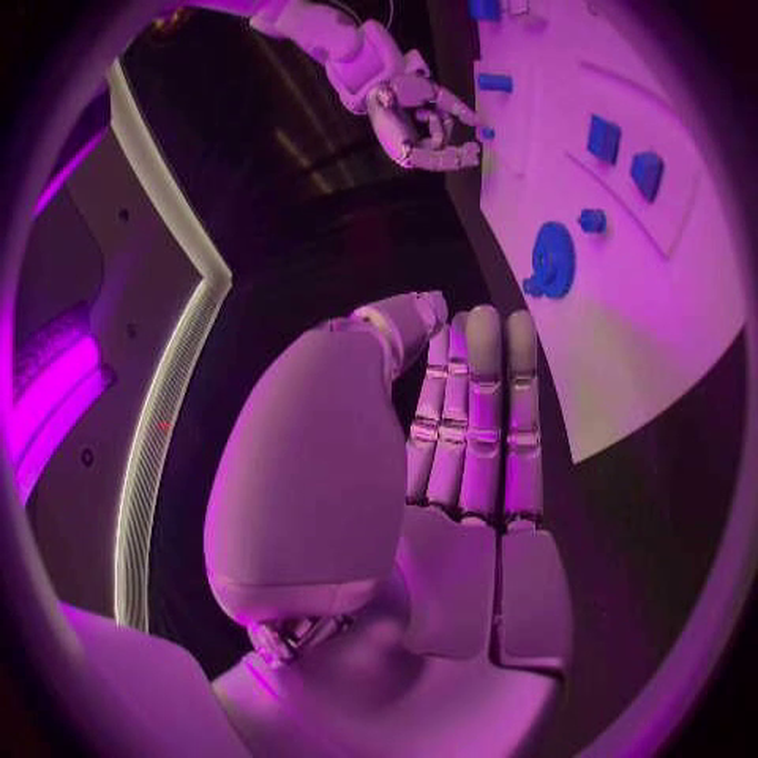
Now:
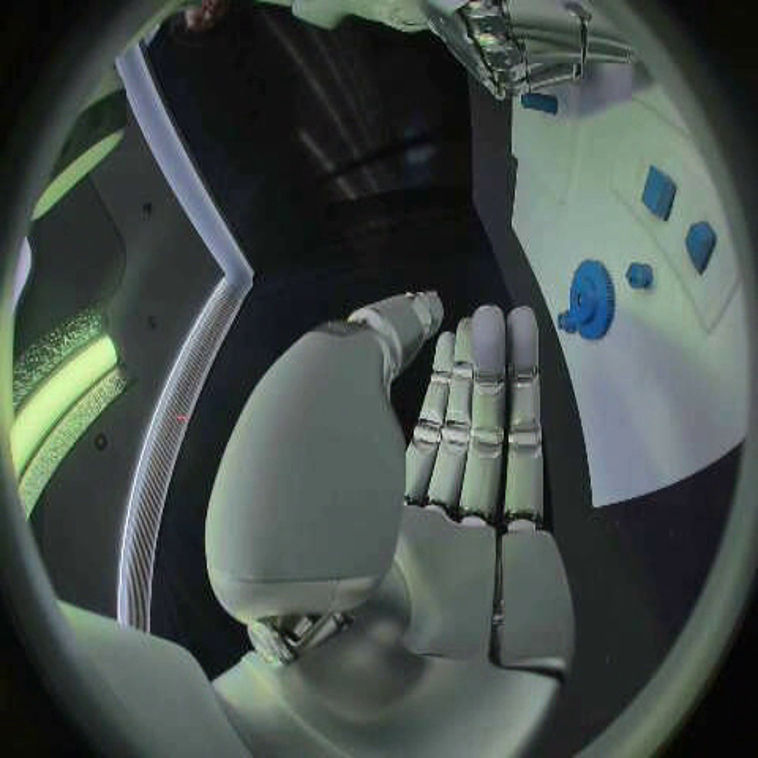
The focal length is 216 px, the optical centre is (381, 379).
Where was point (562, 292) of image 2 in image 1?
[526, 259]
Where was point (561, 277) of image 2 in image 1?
[524, 244]
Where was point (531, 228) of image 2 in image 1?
[496, 205]
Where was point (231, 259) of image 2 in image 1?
[209, 262]
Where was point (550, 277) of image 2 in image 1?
[515, 247]
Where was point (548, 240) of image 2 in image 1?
[512, 214]
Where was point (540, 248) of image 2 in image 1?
[506, 223]
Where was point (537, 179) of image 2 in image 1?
[500, 158]
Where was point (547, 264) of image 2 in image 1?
[512, 237]
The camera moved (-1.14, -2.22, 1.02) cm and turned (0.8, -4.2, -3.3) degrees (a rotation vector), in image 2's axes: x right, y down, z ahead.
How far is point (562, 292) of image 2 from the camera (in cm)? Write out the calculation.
In image 1: (526, 259)
Lens distortion: too large to triangulate
Depth by eye ≈ 19.8 cm
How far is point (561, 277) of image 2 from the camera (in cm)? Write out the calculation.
In image 1: (524, 244)
Lens distortion: too large to triangulate
Depth by eye ≈ 19.4 cm
